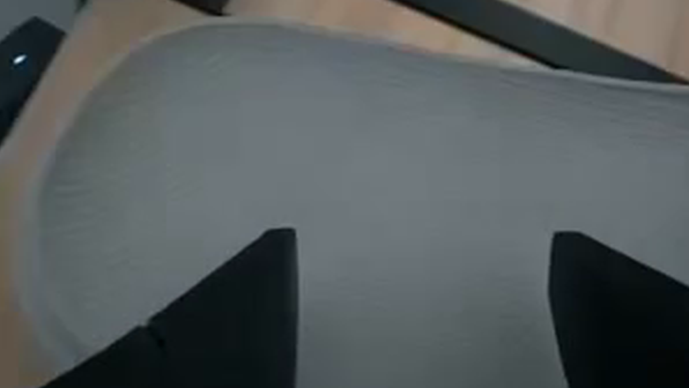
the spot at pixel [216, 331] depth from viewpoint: 75 mm
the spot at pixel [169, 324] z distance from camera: 77 mm
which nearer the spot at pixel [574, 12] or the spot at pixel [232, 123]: the spot at pixel [232, 123]
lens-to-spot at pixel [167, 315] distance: 80 mm
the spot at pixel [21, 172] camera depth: 268 mm
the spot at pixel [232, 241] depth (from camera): 143 mm
